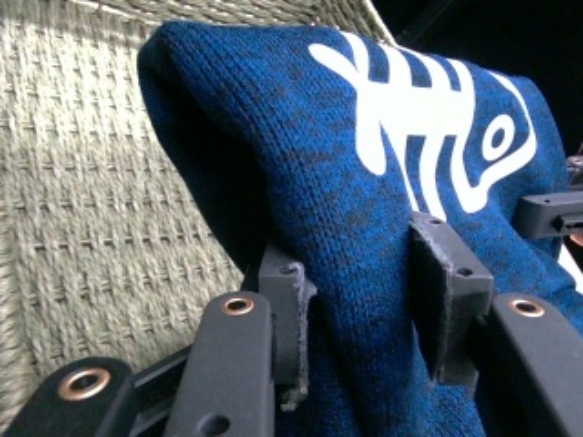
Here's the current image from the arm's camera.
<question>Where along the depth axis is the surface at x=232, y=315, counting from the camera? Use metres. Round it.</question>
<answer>Roughly 0.07 m.</answer>
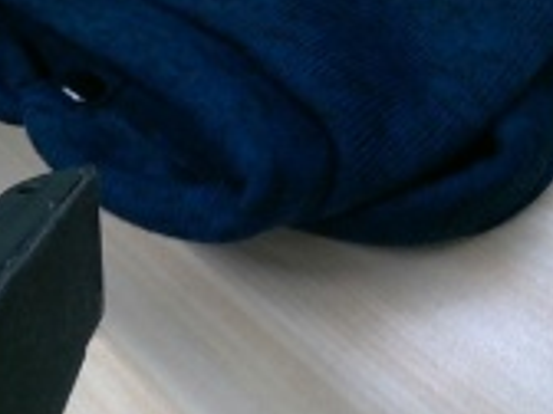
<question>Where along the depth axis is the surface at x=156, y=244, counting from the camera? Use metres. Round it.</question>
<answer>Roughly 0.21 m.</answer>
